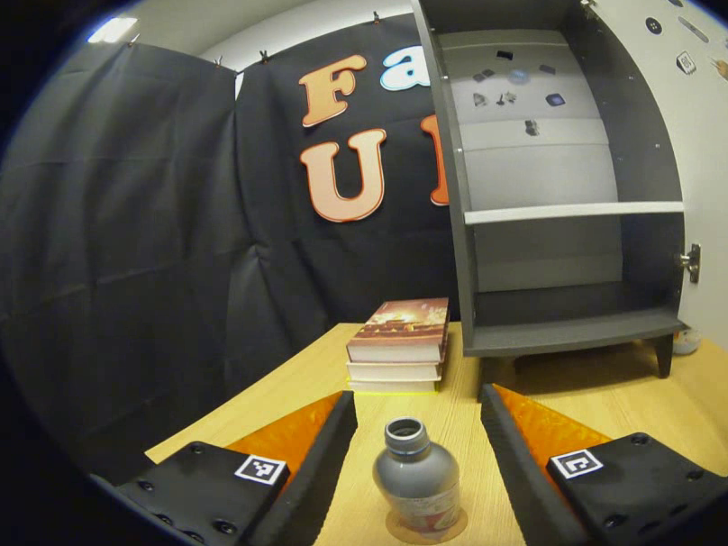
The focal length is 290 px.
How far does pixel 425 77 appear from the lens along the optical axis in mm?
670

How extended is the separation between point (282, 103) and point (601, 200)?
1.099 meters

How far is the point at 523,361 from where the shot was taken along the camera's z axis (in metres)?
0.479

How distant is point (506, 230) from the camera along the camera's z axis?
535mm

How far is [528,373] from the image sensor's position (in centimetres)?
43.6

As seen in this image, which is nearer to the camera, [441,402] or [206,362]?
[441,402]

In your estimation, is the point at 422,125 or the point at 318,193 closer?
the point at 422,125

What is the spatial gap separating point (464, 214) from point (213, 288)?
0.832 meters

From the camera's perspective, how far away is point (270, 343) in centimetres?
101.2

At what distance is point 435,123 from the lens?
26.96 inches

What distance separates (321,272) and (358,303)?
0.558 feet

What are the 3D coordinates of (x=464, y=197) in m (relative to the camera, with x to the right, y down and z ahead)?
(0.140, -0.121, 0.376)

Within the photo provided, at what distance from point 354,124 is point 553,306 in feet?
2.604

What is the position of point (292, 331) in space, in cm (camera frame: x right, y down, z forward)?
(-28.0, 25.1, 106.4)

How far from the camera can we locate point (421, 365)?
1.539 feet

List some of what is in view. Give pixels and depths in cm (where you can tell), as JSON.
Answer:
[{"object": "wooden counter", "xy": [631, 395], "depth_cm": 26.3}, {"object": "cabinet", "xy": [558, 204]}, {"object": "bottle", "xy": [418, 486]}, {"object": "round coaster", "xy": [427, 530]}]

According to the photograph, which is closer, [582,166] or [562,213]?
[562,213]

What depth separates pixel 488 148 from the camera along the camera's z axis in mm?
529
